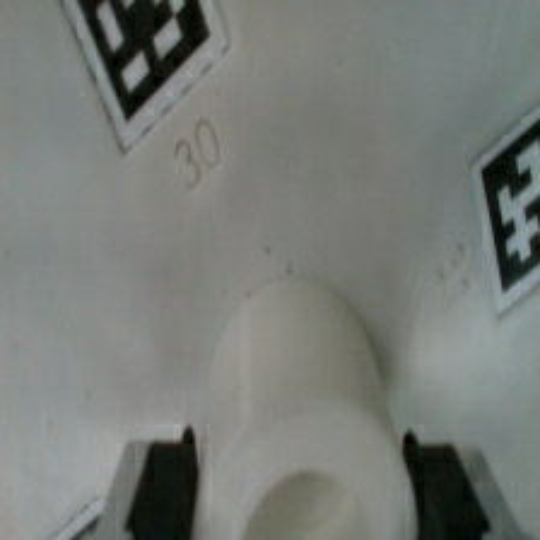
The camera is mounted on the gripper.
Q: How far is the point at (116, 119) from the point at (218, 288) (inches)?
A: 1.2
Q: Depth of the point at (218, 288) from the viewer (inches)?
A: 3.5
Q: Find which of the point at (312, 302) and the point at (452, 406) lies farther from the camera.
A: point at (452, 406)
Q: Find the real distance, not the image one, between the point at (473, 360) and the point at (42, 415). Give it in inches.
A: 4.3
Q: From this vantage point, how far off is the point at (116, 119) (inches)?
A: 3.1
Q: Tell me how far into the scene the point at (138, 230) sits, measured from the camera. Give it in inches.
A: 3.3
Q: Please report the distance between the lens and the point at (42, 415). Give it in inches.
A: 3.7
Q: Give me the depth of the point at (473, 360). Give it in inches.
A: 3.8
